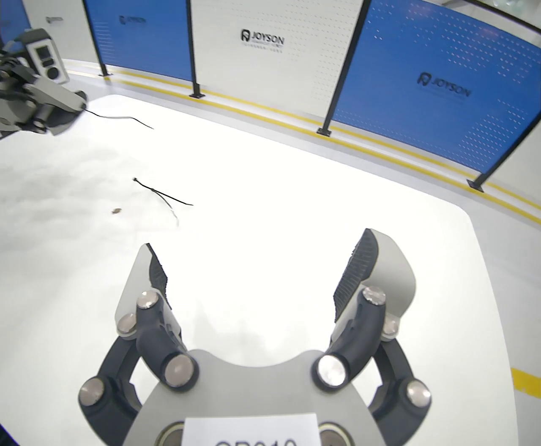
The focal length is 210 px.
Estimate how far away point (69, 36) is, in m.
2.102
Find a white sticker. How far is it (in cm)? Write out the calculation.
Pixel: (277, 429)
Edges: (184, 429), (318, 429)
Size in pixels = 318 - 184 = 134 px
Actual size: about 3.3 cm
Distance from the camera = focal length * actual size / size in pixels = 210 * 3.3 / 134 = 5.2 cm
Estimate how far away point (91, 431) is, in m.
0.157
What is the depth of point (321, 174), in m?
0.427
